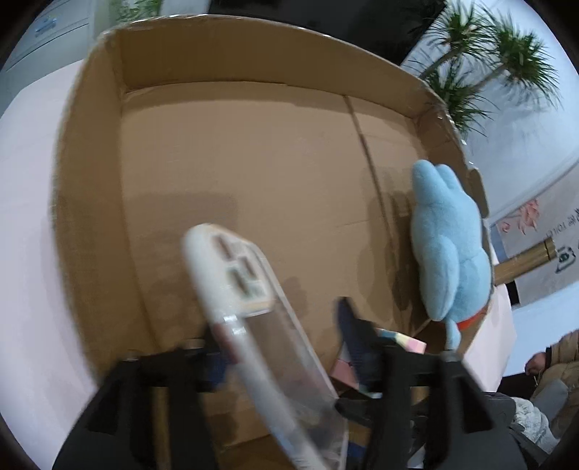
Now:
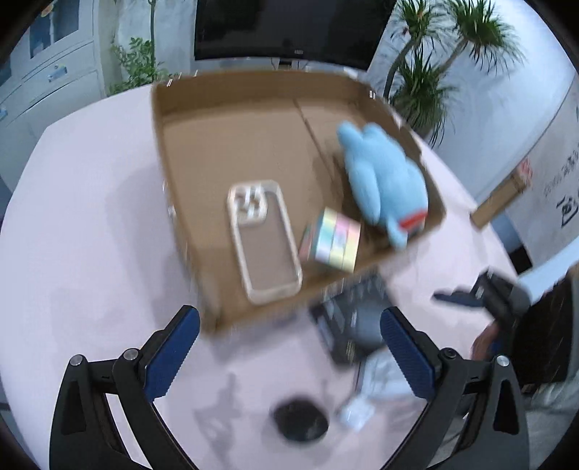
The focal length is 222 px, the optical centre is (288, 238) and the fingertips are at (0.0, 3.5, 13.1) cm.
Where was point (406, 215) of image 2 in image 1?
[473, 314]
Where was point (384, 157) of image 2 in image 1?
[469, 230]
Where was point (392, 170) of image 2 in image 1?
[474, 249]
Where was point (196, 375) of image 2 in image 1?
out of view
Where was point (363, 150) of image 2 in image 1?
[448, 213]
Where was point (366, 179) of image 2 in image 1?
[449, 263]
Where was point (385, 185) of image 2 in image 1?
[464, 273]
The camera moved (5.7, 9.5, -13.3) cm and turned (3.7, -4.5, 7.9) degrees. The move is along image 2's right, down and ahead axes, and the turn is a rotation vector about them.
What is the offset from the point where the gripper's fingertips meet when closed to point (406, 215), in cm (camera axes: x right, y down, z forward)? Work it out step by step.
Same point in image 1: (473, 314)
Lens distortion: too large to triangulate
Depth by eye: about 28.4 cm
Right of the camera: about 17.0 cm
Down from the camera: about -3.3 cm
Offset = (right, down, depth) - fingertips = (17.0, -3.3, 28.4) - (0.0, 3.5, 13.1) = (17.0, -6.8, 15.3) cm
Between the fingers? no
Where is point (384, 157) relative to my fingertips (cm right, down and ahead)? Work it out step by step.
Same point in image 1: (469, 230)
Lens distortion: too large to triangulate
Depth by eye: about 29.3 cm
Right of the camera: about 14.3 cm
Down from the camera: about -12.0 cm
Offset = (right, down, depth) - fingertips = (14.3, -12.0, 29.3) - (0.0, 3.5, 13.1) = (14.3, -15.5, 16.2) cm
Between the fingers? no
